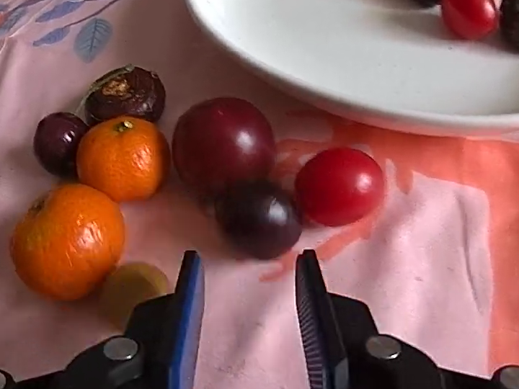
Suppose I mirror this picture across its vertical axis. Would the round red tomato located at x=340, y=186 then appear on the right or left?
left
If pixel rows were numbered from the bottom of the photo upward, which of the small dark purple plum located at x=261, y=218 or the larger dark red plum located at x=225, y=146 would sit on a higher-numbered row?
the larger dark red plum
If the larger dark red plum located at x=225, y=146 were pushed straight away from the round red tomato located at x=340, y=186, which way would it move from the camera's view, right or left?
left
